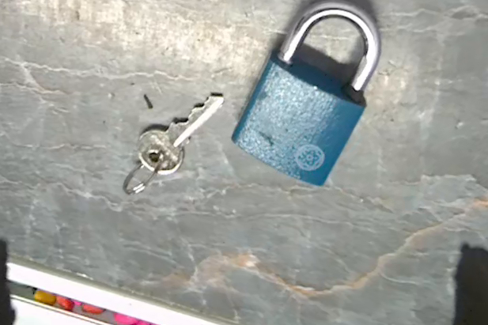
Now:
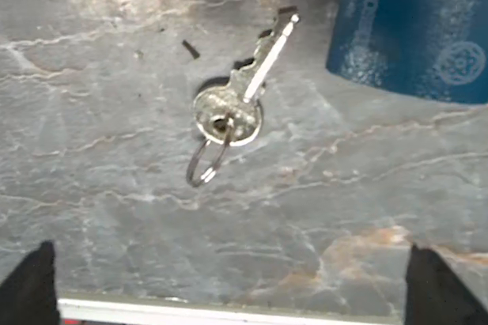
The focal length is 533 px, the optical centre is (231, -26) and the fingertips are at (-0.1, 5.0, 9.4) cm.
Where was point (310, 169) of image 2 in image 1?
[205, 202]
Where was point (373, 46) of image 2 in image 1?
[262, 133]
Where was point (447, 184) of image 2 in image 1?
[290, 234]
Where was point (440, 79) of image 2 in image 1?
[296, 164]
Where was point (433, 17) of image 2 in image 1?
[299, 126]
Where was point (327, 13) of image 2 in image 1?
[240, 104]
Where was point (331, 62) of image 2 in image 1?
[235, 135]
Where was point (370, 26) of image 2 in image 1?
[263, 120]
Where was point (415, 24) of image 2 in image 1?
[289, 127]
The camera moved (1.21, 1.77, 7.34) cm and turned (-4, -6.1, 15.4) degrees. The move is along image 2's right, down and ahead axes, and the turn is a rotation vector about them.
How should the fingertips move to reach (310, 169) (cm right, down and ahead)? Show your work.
Match in image 1: (205, 202)
Lens distortion: small, but non-square pixels can throw off triangulation
Depth ≈ 14.8 cm
Right of the camera ≈ 2.2 cm
Down from the camera ≈ 5.1 cm
Offset = (right, down, depth) - fingertips = (2.2, 5.1, 14.8) - (-0.1, 5.0, 9.4) = (2.3, 0.1, 5.4) cm
Between the fingers? no
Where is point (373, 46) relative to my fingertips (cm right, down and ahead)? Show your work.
Match in image 1: (262, 133)
Lens distortion: small, but non-square pixels can throw off triangulation
Depth ≈ 11.7 cm
Right of the camera = (x - centre x) × depth / focal length = (373 - 231) × 11.7 / 533 = 3.1 cm
Down from the camera = (y - centre y) × depth / focal length = (46 - (-26)) × 11.7 / 533 = 1.6 cm
Offset = (right, down, depth) - fingertips = (3.1, 1.6, 11.7) - (-0.1, 5.0, 9.4) = (3.2, -3.4, 2.3) cm
Between the fingers? no
